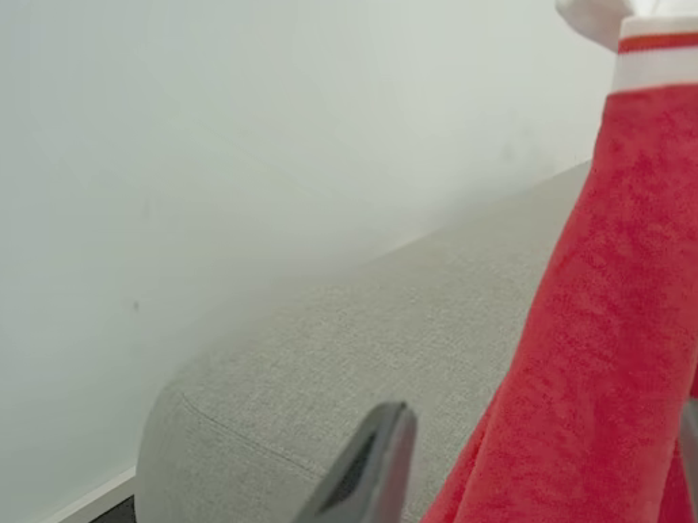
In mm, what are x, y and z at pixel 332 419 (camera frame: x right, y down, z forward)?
(-11, 105, 448)

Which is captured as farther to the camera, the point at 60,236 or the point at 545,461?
the point at 60,236

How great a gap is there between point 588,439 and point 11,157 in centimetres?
59.6

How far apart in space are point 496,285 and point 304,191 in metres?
0.383

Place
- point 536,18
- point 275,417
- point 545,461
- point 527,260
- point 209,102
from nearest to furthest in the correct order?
point 545,461 → point 275,417 → point 527,260 → point 209,102 → point 536,18

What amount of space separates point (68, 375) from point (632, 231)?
0.670 meters

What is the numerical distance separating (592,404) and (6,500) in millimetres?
700

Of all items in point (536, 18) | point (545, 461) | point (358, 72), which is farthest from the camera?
point (536, 18)

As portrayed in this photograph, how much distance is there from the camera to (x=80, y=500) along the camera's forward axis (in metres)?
0.764

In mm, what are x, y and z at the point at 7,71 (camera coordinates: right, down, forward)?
(-254, -142, 614)

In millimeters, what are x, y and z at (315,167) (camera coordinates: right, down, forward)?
(-36, -114, 888)

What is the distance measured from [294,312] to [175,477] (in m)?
0.152

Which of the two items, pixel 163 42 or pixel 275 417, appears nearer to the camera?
pixel 275 417

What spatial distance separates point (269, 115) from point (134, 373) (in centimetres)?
31.7

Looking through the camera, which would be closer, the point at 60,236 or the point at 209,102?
the point at 60,236

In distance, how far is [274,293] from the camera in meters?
0.893

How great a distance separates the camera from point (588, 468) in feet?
0.468

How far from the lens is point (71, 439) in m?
0.737

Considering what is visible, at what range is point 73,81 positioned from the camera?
65.4 cm

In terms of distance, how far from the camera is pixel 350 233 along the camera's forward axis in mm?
973

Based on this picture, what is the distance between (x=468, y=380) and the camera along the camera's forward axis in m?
0.453

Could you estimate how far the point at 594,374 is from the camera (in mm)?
149

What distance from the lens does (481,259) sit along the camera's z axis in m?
0.608
